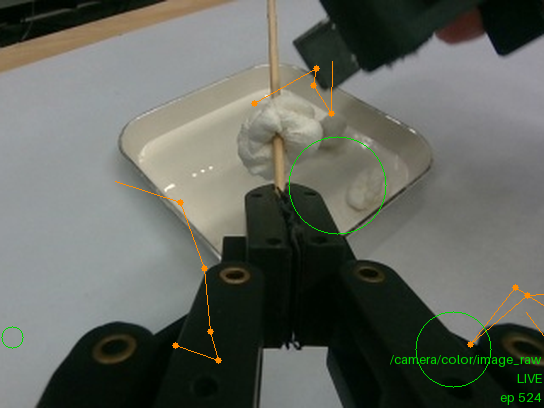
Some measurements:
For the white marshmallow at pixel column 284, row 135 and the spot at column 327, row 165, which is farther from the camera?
spot at column 327, row 165
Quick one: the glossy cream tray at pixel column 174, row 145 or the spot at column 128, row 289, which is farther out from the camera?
glossy cream tray at pixel column 174, row 145
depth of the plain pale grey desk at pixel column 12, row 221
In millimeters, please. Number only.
199
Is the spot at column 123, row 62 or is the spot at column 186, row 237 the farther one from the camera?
spot at column 123, row 62
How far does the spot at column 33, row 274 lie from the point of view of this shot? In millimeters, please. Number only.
178
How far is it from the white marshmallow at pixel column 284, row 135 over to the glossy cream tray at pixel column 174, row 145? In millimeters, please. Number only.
121
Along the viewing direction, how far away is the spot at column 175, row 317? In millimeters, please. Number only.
168
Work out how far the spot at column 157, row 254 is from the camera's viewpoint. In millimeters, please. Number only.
190
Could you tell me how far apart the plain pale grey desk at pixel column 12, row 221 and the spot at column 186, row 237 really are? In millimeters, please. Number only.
101
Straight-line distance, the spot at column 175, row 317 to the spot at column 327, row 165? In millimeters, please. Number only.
131
